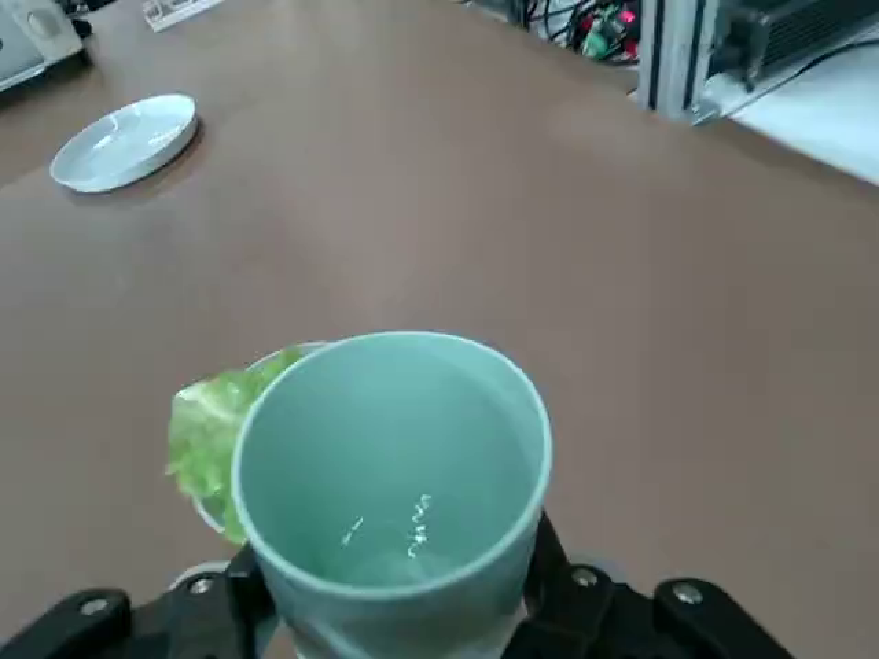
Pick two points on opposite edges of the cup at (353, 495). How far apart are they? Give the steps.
Physical size ≈ 6.0 cm
Endpoints: (234, 495), (543, 495)
Size in pixels = 543 - 234 = 309 px
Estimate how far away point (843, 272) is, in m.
0.326
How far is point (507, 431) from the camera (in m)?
0.131
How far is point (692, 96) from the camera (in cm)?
44.8
